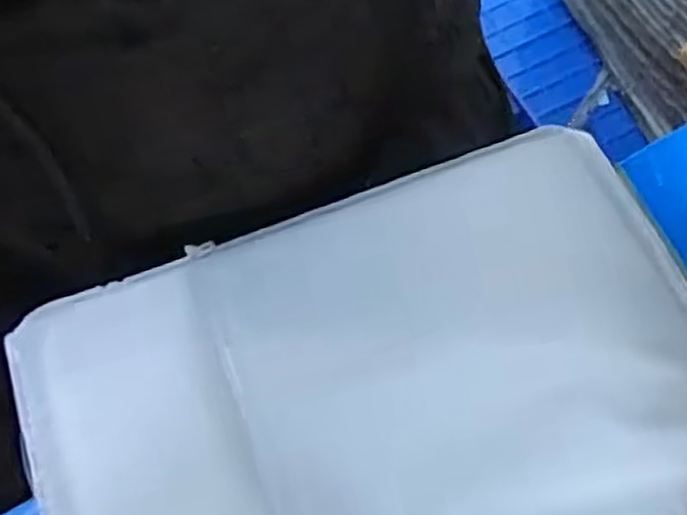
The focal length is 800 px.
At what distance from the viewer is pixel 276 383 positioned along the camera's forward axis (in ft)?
1.186

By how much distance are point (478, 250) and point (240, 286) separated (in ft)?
0.379

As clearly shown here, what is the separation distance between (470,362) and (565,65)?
0.586 meters

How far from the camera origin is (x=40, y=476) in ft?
1.163

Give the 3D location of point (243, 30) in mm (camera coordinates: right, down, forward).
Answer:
(-39, -91, 326)

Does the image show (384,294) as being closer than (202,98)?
No

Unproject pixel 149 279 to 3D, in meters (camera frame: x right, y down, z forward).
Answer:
(-0.089, 0.010, 0.394)

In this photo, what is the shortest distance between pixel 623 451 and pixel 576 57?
61.7 cm

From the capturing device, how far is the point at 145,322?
1.256 feet

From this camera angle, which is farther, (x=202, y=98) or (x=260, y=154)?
(x=260, y=154)

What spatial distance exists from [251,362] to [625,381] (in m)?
0.165

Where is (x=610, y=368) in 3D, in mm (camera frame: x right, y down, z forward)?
(119, 49, 343)

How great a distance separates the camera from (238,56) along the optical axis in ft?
1.101

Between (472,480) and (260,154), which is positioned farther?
(260,154)

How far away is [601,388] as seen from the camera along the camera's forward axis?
13.44 inches

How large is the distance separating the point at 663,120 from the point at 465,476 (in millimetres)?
544

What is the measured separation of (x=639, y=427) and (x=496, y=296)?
91 mm

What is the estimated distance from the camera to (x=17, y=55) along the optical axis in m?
0.297

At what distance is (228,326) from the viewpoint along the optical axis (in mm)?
373

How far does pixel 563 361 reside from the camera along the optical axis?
0.353 meters

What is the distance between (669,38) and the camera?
0.678 metres
